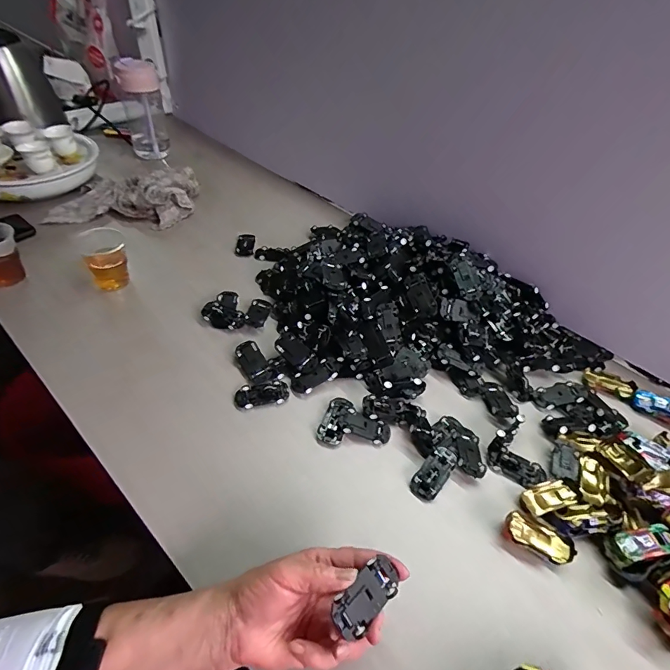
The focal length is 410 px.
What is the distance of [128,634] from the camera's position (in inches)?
12.26

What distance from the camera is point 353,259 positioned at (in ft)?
2.01

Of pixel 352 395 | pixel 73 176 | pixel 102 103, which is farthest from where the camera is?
pixel 102 103

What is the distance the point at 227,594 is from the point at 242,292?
427 mm

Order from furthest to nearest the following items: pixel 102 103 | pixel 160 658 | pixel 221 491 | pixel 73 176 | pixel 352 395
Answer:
pixel 102 103 → pixel 73 176 → pixel 352 395 → pixel 221 491 → pixel 160 658

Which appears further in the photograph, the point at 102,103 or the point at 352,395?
the point at 102,103

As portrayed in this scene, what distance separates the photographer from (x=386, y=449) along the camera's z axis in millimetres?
479

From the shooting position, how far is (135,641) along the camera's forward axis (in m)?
0.31

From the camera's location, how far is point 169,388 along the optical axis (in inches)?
21.08

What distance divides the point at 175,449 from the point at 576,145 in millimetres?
1031

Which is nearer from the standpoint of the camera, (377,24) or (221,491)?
(221,491)

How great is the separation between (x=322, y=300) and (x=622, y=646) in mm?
465

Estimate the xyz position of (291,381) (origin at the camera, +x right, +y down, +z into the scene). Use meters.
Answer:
(-0.056, 0.060, 0.533)

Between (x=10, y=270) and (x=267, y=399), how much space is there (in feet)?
1.42

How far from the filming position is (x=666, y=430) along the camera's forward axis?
1.668ft

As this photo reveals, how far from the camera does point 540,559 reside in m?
0.41

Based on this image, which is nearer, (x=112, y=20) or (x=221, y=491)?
(x=221, y=491)

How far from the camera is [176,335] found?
1.874 ft

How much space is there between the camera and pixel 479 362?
549 mm

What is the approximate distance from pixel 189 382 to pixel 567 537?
45.9 cm

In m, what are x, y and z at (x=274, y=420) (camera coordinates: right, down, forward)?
(-0.073, 0.102, 0.496)

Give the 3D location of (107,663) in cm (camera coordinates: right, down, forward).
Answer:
(-16.4, 23.7, 29.9)

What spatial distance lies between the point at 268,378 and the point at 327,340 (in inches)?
3.53
